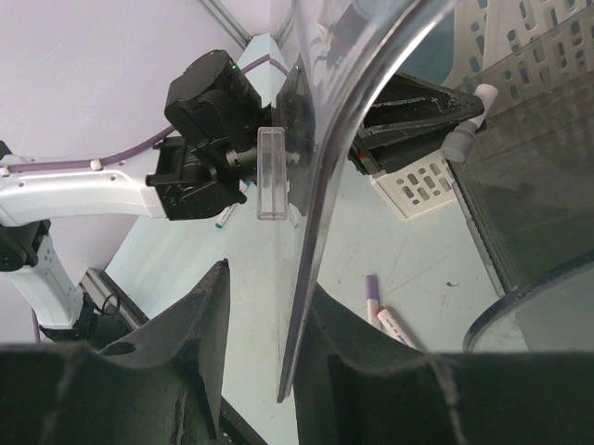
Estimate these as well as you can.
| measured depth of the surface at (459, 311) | 409 millimetres. |
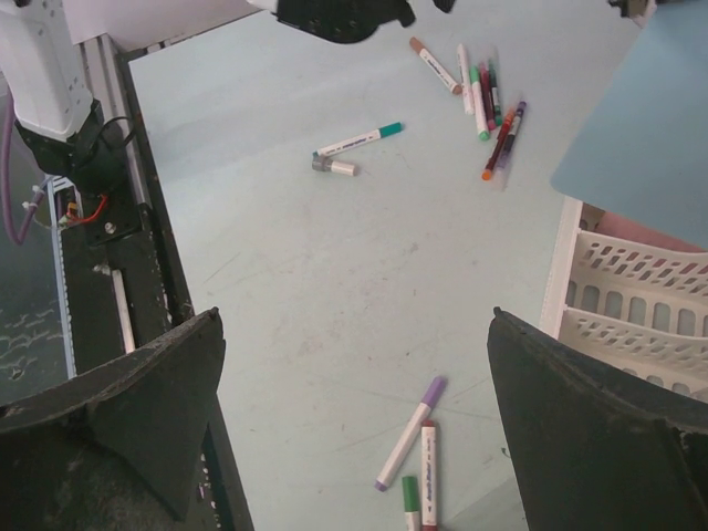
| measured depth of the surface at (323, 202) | 604 millimetres. |
